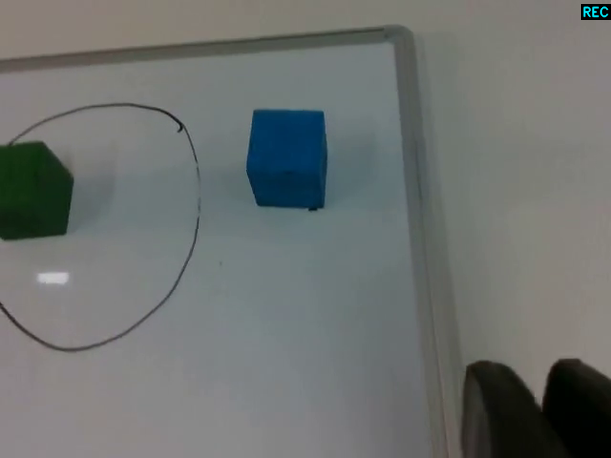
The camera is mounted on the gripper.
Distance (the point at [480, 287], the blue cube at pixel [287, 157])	0.153 m
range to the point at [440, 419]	0.346 m
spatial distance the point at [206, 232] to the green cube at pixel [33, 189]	0.117 m
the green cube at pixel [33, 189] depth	0.394 m
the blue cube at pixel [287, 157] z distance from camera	0.382 m
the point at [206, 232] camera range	0.422 m
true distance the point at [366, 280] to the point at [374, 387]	0.072 m
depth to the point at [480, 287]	0.385 m
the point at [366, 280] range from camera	0.392 m
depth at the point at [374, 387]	0.359 m
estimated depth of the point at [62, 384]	0.383 m
